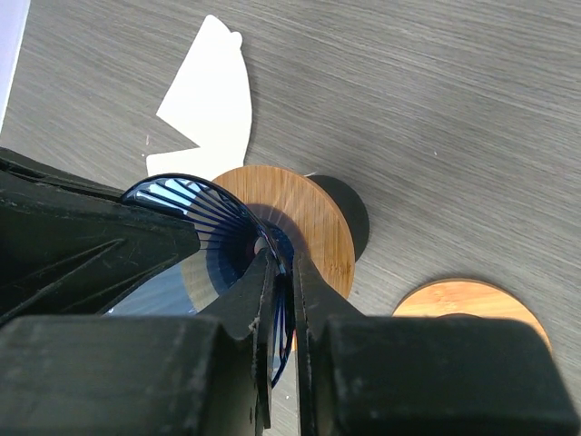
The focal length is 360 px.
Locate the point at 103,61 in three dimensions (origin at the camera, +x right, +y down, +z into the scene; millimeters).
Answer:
(-217, -180, 405)

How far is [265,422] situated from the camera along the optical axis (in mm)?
103

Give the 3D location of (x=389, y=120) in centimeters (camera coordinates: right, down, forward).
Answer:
(8.1, -8.0, 29.3)

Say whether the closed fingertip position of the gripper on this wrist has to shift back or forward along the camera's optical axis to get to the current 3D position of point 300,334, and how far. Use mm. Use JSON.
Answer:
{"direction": "back", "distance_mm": 73}

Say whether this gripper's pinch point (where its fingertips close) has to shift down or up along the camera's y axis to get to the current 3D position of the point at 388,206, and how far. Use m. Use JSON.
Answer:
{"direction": "up", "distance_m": 0.027}

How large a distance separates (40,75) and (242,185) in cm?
42.6

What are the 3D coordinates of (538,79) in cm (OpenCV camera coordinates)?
(17.8, -10.0, 25.4)

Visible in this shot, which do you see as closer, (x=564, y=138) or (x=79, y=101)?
(x=564, y=138)

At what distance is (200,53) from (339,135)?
0.17 meters

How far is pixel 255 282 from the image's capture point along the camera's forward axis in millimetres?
103

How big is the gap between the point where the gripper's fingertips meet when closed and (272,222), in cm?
3.1

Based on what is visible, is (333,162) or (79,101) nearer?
(333,162)

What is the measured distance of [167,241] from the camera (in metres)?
0.15

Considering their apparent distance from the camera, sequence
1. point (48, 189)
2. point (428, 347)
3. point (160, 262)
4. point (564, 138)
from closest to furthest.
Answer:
point (428, 347), point (48, 189), point (160, 262), point (564, 138)

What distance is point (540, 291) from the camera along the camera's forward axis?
262 millimetres

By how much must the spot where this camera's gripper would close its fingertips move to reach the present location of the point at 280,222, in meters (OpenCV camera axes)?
(-0.003, -0.016, 0.025)

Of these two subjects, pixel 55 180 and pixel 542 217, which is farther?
pixel 542 217

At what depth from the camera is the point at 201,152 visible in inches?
14.23

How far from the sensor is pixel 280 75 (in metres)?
0.33

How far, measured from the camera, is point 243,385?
59 mm

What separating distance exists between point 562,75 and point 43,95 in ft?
1.79

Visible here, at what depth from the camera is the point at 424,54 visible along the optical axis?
280mm

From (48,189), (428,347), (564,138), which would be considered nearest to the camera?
(428,347)

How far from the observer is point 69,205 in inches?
4.71

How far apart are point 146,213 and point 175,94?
264 millimetres

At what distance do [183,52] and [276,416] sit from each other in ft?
1.25

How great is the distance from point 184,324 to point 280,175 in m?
0.14
